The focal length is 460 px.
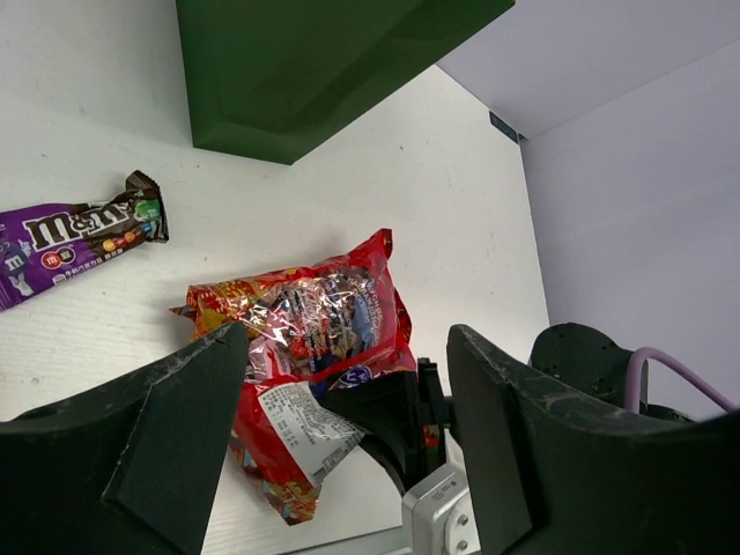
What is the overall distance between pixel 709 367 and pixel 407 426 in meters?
0.634

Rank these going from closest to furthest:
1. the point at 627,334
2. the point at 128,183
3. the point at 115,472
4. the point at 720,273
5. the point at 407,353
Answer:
1. the point at 115,472
2. the point at 128,183
3. the point at 407,353
4. the point at 720,273
5. the point at 627,334

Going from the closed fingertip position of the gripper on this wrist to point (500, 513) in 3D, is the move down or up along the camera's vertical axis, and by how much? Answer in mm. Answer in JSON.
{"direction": "down", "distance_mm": 32}

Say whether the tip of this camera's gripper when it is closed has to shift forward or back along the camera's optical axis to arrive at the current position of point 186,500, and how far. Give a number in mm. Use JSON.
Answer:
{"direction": "back", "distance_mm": 47}

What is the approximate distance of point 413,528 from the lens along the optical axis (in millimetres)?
261

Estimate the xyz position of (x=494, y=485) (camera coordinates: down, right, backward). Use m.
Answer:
(0.044, 0.029, -0.097)

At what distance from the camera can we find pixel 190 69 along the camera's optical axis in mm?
420

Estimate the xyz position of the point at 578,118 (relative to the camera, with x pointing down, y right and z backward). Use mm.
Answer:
(-336, 448, -926)

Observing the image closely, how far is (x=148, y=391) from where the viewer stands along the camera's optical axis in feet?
0.288

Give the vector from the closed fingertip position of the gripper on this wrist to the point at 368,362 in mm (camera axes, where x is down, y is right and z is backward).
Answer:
(58, 12, -273)

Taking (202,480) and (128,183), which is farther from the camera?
(128,183)

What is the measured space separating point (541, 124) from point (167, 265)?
85.3 cm

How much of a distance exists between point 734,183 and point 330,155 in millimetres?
659

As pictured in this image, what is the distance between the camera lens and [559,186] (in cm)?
93.0

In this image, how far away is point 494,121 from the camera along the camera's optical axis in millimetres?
893

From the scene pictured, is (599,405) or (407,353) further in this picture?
(407,353)

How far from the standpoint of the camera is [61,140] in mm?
340

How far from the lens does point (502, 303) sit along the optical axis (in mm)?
738

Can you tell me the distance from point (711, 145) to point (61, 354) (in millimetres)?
947

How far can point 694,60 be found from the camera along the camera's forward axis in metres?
0.790

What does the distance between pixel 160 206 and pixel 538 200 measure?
0.812 m

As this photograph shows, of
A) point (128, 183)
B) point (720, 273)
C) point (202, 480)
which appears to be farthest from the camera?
point (720, 273)

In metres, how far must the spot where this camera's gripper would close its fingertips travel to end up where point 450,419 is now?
0.198

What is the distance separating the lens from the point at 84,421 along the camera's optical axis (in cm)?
6.8

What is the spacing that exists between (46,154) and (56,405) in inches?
12.89

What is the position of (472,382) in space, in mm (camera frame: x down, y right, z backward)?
(26, 29, -116)

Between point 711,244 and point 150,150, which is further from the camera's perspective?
point 711,244
